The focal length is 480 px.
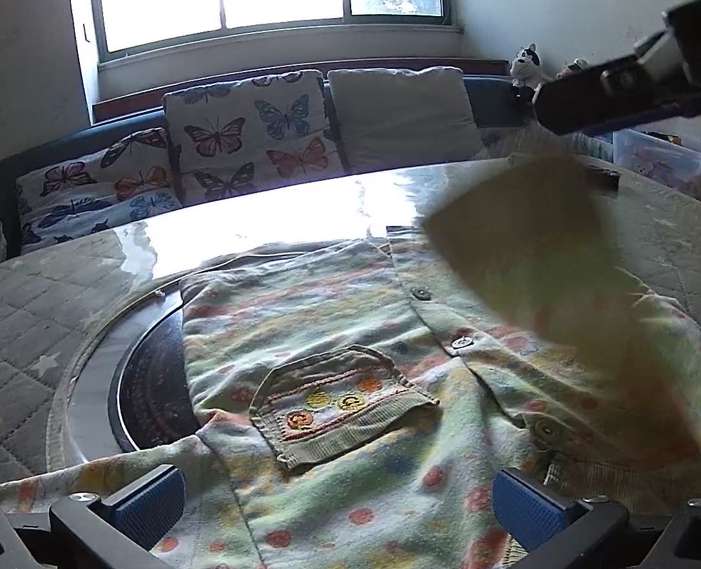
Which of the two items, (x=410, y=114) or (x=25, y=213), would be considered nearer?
(x=25, y=213)

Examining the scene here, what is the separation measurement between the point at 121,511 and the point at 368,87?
1.928m

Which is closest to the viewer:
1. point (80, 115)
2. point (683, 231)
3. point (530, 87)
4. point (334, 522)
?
point (334, 522)

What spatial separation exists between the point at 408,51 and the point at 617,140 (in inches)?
61.19

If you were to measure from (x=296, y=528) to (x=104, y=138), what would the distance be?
1.834 meters

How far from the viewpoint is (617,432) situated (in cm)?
19.3

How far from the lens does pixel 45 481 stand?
185 millimetres

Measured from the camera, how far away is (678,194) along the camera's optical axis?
0.575 meters

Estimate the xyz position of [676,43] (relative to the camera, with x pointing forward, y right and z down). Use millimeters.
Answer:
(80, 73, -58)

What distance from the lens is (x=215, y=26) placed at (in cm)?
235.1

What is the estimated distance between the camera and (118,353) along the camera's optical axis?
0.304 m

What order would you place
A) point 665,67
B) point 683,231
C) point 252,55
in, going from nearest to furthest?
point 665,67, point 683,231, point 252,55

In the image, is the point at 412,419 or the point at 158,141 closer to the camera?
the point at 412,419

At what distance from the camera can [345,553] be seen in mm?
157

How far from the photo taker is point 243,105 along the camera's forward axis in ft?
5.487

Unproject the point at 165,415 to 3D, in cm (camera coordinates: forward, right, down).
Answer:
(24.7, -10.4, 7.1)

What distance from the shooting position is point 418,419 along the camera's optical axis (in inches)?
8.56

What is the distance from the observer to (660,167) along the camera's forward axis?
4.500 ft

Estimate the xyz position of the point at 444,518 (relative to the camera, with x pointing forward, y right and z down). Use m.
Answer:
(0.165, 0.037, 0.088)

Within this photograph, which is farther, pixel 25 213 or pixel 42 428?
pixel 25 213

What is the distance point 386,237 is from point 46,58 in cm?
187.8

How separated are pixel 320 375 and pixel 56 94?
1.962m

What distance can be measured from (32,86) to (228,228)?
1.737 m
